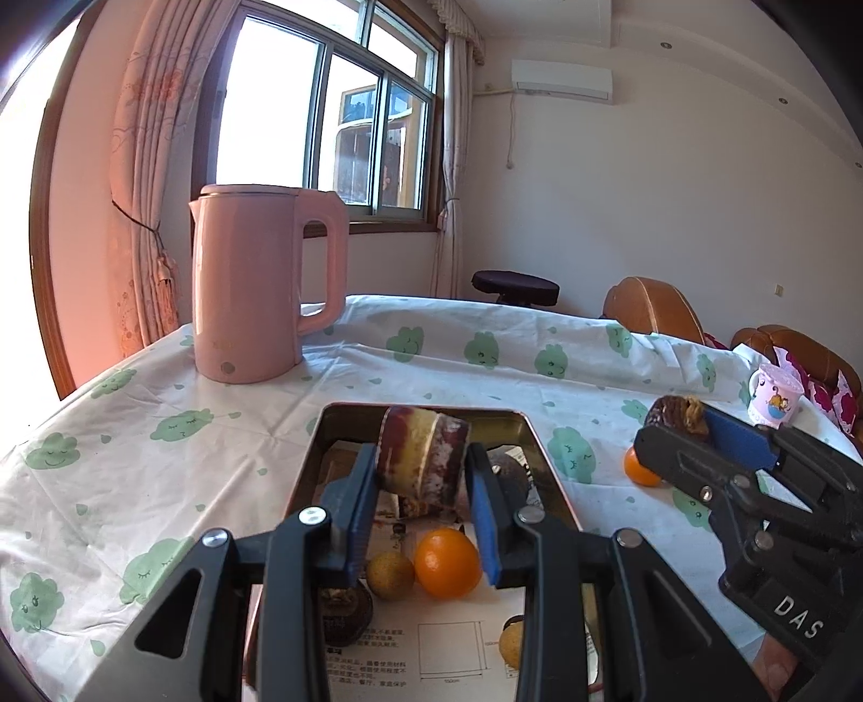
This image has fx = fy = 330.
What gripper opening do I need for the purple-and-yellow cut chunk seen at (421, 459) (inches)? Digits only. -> 1.1
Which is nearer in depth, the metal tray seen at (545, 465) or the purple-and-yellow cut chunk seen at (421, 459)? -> purple-and-yellow cut chunk
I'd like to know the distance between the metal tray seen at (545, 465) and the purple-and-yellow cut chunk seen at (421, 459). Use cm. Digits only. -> 12.1
